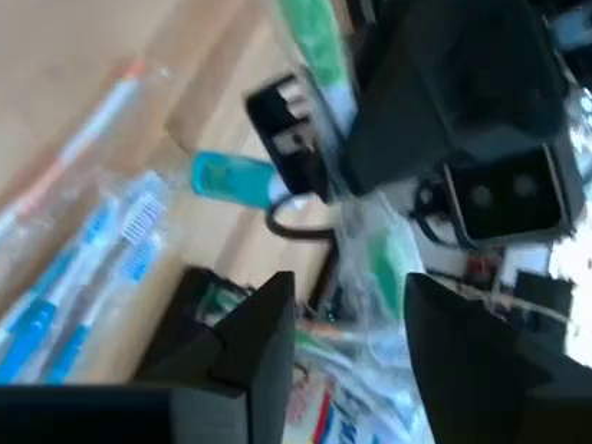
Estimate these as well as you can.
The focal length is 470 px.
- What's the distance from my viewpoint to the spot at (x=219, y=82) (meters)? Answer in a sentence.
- The spot at (x=219, y=82) is at a depth of 0.361 meters.
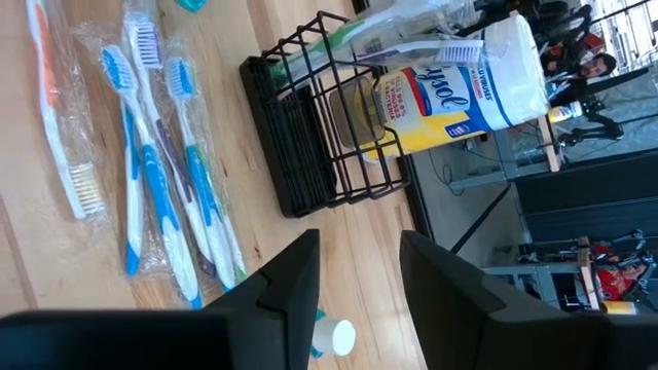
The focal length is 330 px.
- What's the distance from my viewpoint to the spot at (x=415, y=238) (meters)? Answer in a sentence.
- The spot at (x=415, y=238) is at a depth of 0.097 meters.
